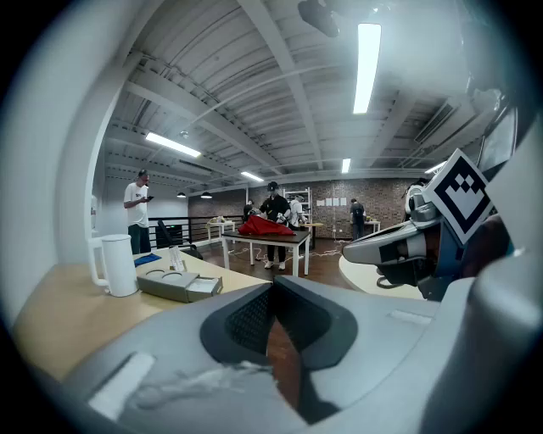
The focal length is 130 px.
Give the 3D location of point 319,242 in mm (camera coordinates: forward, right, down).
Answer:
(4285, 1647, 1027)

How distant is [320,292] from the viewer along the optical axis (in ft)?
0.233

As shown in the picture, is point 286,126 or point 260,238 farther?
point 286,126

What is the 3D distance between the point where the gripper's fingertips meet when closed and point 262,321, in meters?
0.045

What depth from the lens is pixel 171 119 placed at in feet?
6.006

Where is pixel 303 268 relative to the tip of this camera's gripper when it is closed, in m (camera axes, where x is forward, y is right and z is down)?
(2.190, 0.579, 0.995)

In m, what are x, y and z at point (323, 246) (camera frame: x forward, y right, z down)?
(3.843, 1.626, 1.038)

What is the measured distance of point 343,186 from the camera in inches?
182.26

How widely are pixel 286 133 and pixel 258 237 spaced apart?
8.623ft

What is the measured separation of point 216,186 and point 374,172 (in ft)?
22.971

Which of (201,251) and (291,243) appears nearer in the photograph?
(291,243)

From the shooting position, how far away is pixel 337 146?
3214 mm

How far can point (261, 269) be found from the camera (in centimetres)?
227.9

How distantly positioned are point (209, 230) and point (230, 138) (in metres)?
3.019

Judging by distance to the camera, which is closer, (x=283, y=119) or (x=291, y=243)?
(x=291, y=243)

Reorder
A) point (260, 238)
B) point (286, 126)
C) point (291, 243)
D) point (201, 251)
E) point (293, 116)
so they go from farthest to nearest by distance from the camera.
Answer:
point (201, 251)
point (286, 126)
point (293, 116)
point (260, 238)
point (291, 243)

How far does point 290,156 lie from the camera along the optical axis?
160.57 inches

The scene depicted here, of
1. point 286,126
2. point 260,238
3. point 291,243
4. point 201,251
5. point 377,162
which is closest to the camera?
point 291,243

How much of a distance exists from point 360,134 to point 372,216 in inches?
126.23

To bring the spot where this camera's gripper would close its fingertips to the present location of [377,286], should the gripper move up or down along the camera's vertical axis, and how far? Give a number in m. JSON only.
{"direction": "down", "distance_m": 0.264}

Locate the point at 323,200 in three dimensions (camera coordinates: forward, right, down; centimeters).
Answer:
(487.0, 203.3, -53.7)

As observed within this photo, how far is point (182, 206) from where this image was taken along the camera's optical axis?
5.211 m

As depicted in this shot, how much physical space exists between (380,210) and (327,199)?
7.190 feet

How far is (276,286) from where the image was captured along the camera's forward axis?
0.324 feet

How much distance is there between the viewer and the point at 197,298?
340 millimetres

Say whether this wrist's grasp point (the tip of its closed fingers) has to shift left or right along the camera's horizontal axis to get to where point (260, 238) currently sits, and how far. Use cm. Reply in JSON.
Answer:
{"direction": "left", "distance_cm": 16.7}

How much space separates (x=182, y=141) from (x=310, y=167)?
439.7 cm
